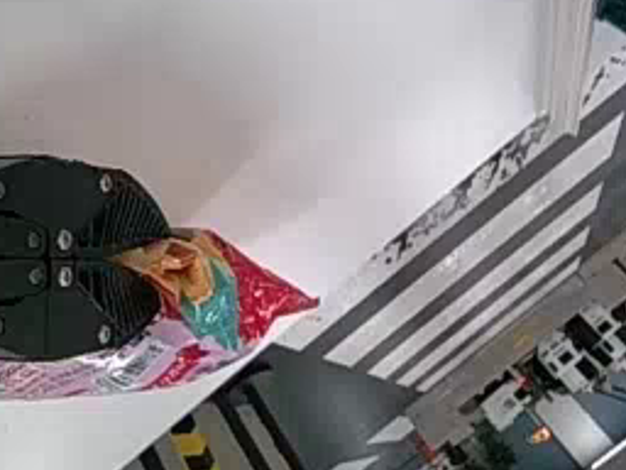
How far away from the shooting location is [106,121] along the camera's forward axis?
28.0 centimetres

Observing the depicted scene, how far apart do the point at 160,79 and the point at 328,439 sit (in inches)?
201.72

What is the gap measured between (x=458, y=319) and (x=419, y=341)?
450mm

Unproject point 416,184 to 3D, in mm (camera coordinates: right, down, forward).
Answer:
(102, -49, 520)

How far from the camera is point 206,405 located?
249.6cm

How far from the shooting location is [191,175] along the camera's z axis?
34.1cm

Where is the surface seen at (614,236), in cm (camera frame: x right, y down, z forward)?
(333.2, 1.3, 569.6)

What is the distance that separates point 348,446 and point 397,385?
137.8 cm

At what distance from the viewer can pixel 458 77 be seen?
423mm

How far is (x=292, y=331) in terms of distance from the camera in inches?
101.50

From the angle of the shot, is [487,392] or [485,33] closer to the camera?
[485,33]

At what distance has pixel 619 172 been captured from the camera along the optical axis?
12.732 ft

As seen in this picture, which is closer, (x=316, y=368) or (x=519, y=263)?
(x=316, y=368)

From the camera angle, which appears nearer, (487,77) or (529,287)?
(487,77)

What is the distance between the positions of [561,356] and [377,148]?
8.790m

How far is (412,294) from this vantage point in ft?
10.591

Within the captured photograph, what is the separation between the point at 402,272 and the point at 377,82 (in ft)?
8.274

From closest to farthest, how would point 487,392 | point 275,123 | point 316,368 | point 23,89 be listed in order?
point 23,89, point 275,123, point 316,368, point 487,392

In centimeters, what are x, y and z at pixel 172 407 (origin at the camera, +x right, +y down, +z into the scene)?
(-15.3, 18.8, 57.8)

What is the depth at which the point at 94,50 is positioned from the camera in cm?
25.1

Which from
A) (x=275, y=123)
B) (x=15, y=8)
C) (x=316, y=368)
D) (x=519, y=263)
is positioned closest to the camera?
(x=15, y=8)

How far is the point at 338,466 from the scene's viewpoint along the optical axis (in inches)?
259.96

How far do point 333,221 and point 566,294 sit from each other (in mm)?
6730
